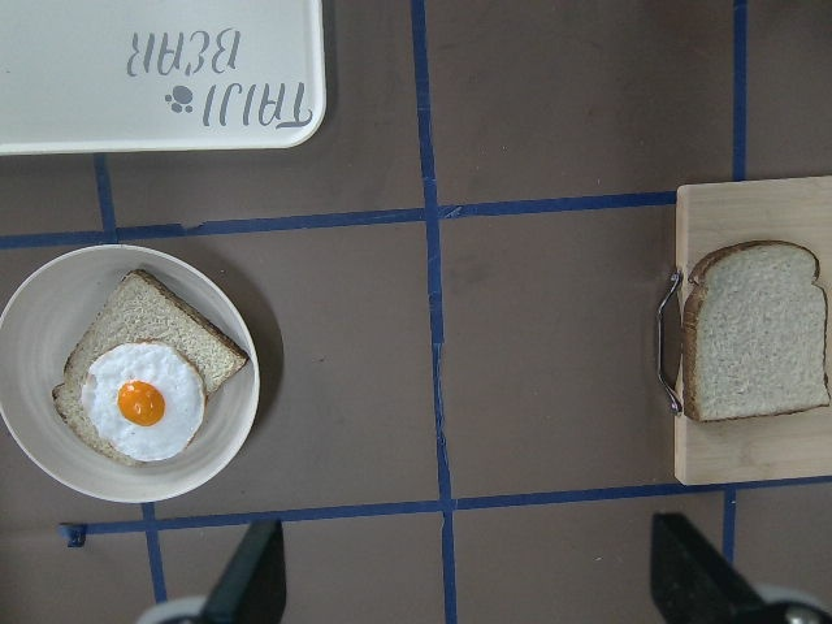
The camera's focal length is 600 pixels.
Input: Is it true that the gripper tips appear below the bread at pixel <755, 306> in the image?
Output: yes
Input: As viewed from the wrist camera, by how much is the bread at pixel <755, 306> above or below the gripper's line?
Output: 1.2 inches up
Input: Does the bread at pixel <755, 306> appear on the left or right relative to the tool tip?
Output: right
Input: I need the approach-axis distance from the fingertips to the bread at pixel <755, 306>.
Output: 11.7 inches
